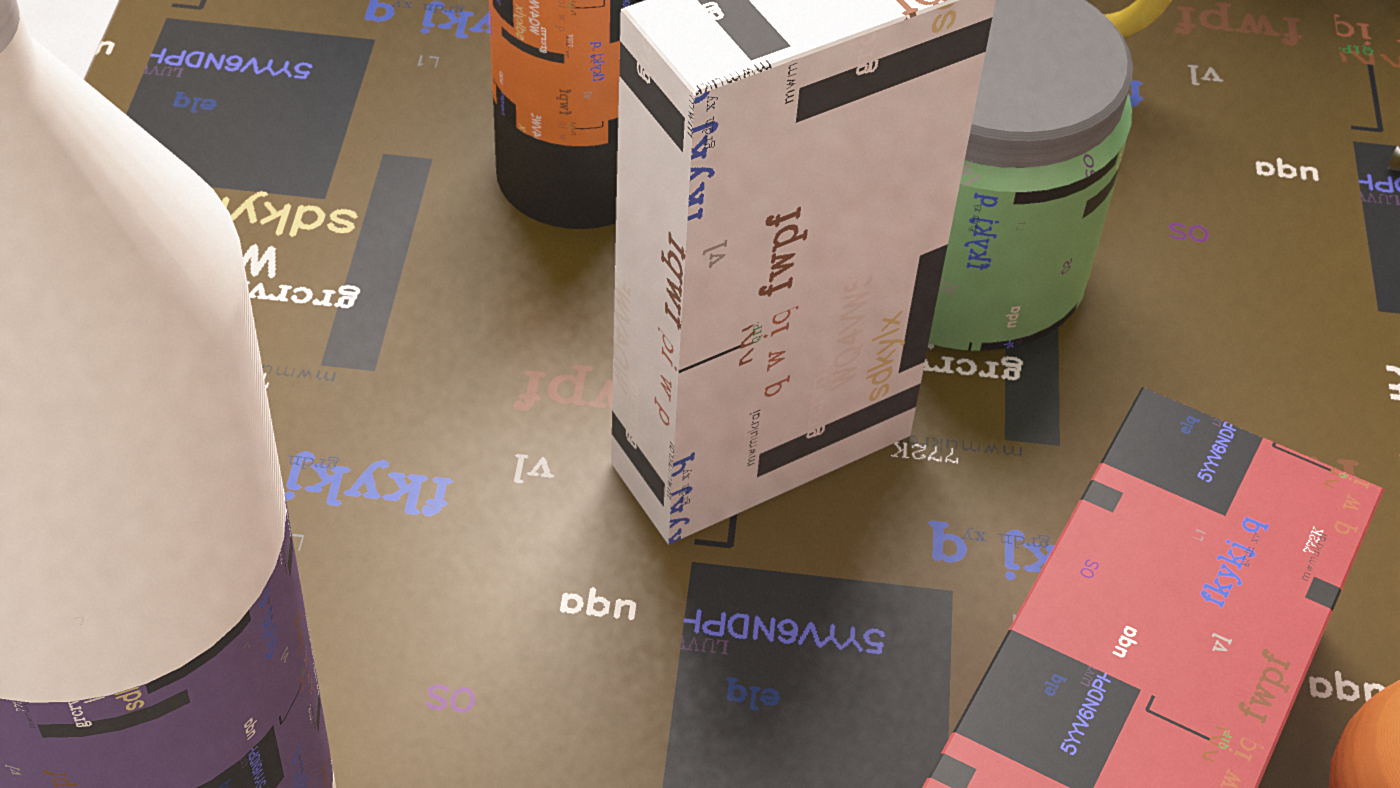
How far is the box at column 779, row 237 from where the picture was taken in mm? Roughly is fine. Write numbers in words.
five hundred sixty-two millimetres

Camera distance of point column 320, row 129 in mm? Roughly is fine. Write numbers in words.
seven hundred fifty-nine millimetres

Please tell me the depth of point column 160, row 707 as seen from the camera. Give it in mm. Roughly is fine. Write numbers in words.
four hundred thirty-four millimetres

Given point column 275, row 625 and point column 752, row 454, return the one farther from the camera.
point column 752, row 454

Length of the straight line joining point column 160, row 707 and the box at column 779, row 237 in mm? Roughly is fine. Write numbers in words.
two hundred fifteen millimetres

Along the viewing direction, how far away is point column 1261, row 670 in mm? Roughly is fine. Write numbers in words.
five hundred forty-three millimetres

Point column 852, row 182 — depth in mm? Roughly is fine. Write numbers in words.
five hundred sixty-two millimetres

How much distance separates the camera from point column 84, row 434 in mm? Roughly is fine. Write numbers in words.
three hundred sixty-six millimetres

